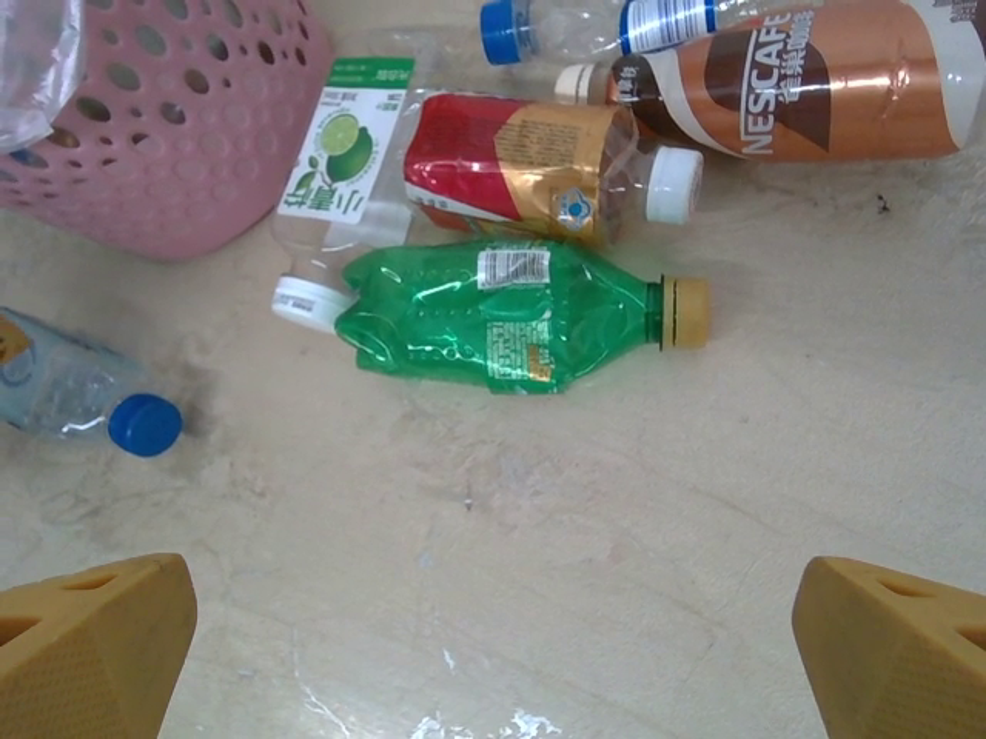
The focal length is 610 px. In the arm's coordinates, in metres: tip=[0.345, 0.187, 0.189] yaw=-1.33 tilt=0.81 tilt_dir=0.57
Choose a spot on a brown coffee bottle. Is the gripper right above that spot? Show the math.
Brown coffee bottle: at (800, 85)
Spot straight below the gripper: (629, 560)
Error right in the picture ≈ 0.078 m
Error up in the picture ≈ 0.167 m
Picture right, in the arm's axes = (cos(yaw), sin(yaw)) = (cos(-1.33), sin(-1.33)) = (0.238, -0.971)
Picture up, in the arm's axes = (-sin(yaw), cos(yaw)) = (0.971, 0.238)
Move = error right × picture right + error up × picture up = 0.078 × (0.238, -0.971) + 0.167 × (0.971, 0.238) = (0.181, -0.036) m
New position = tip + move = (0.345, 0.187) + (0.181, -0.036) = (0.526, 0.151) m
Distance to move = √(0.181² + (-0.036)²) = 0.185 m
Lined up (within 0.02 m)? 0.185 ≥ 0.02, so no
